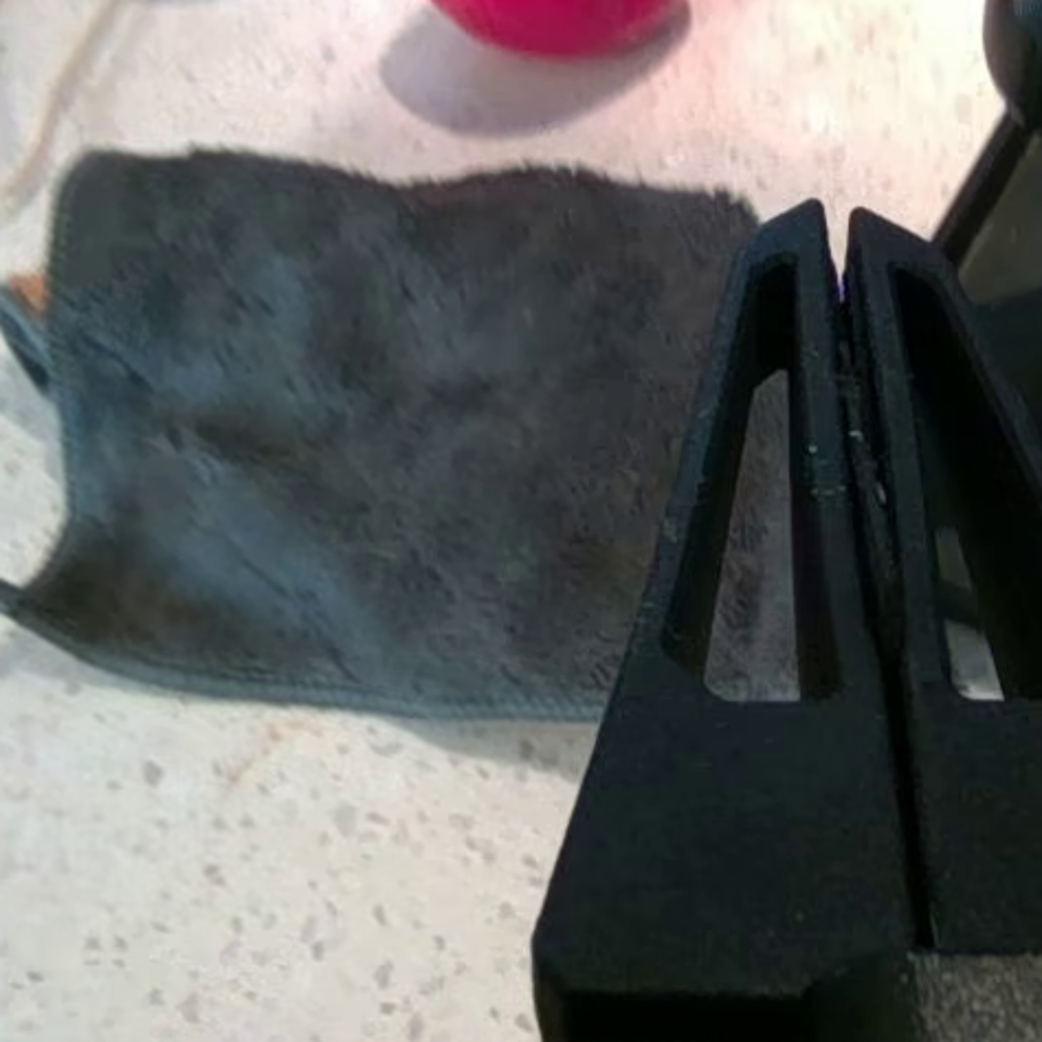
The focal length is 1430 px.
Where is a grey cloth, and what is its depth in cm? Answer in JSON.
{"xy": [366, 366], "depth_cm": 28.6}
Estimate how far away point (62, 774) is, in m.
0.274
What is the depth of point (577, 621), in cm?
25.5
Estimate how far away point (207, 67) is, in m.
0.407
